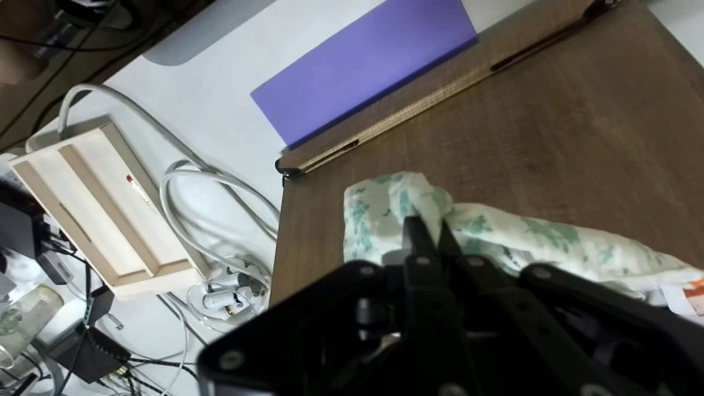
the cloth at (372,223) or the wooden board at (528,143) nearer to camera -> The cloth.
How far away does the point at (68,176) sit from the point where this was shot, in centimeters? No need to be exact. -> 62 centimeters.
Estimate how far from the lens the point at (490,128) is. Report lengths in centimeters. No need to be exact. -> 36 centimeters.
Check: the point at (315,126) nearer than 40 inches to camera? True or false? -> True.
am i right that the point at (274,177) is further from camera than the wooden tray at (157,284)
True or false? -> False.
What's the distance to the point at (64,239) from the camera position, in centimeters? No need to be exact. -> 72 centimeters.
